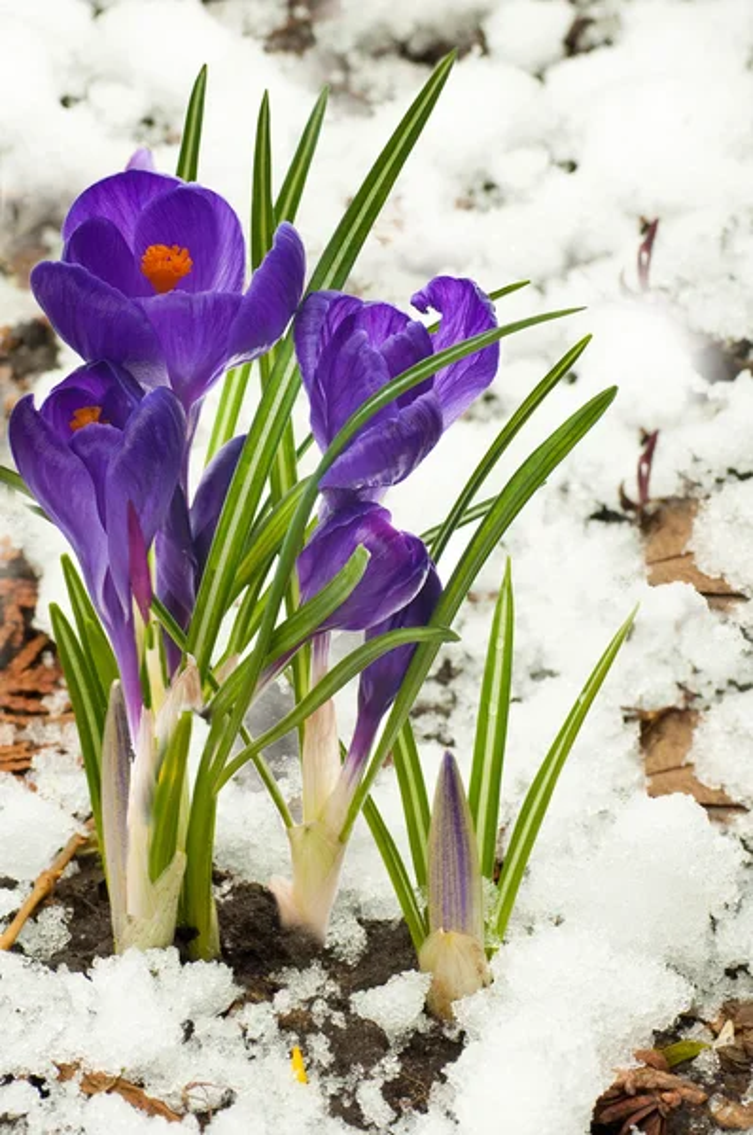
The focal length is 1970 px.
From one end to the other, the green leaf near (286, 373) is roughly 0.102m.
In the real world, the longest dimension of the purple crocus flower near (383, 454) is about 0.070m.
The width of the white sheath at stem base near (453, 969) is 0.012m.
